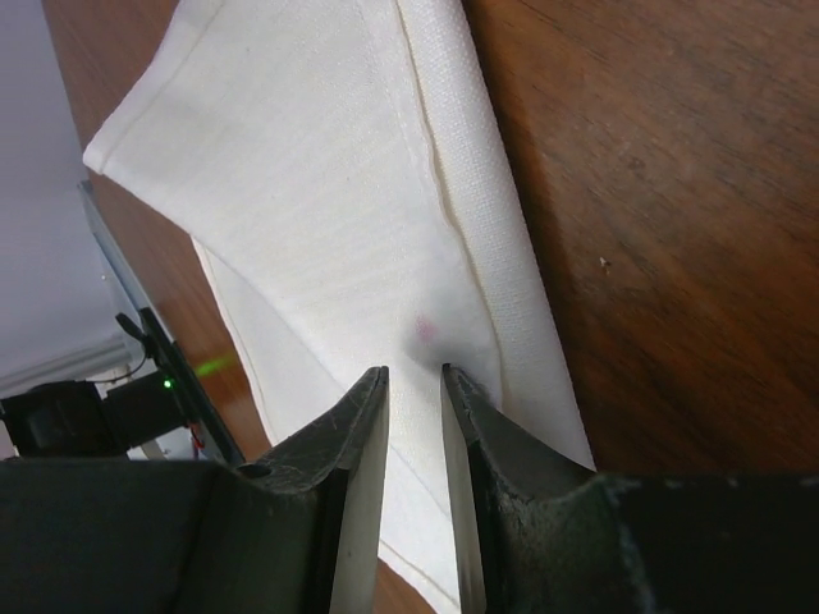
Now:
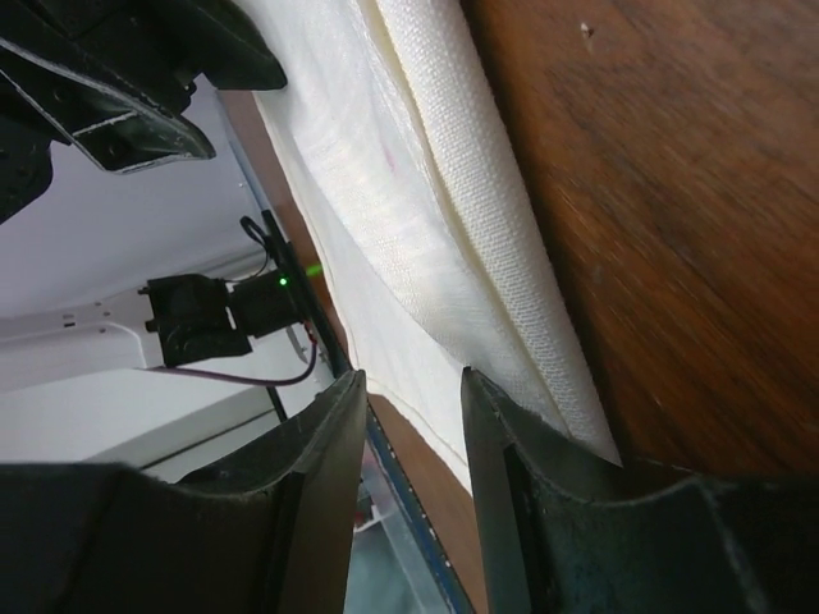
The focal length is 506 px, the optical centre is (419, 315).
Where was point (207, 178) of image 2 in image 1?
[65, 271]
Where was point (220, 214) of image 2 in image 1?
[72, 310]
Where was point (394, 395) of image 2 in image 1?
hidden
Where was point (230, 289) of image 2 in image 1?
[104, 395]
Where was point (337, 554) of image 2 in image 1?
on the gripper
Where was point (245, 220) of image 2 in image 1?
[121, 318]
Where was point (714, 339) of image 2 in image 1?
[693, 452]
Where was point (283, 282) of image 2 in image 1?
[168, 384]
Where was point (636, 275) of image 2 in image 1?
[633, 410]
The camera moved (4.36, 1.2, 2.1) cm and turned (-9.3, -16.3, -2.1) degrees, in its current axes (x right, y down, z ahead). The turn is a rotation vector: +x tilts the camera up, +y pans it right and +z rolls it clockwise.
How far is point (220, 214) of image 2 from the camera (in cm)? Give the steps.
In image 1: (72, 310)
Lens distortion: small
Without the rotation = (72, 310) rotated by (9.3, 16.3, 2.1) degrees = (252, 224)
Parallax in x = 252 - 220 = 32 px
Pixels from centre = 252 - 419 = -167 px
Depth = (focal length * move right - pixels from centre * move ahead) / parallax = (506 * 4.36 - (-167) * 2.1) / 32 = (2206.16 - (-350.7)) / 32 = 2556.86 / 32 = 79.9 cm
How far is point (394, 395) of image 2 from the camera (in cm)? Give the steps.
In image 1: hidden, so can't triangulate
Depth by eye: about 26.6 cm
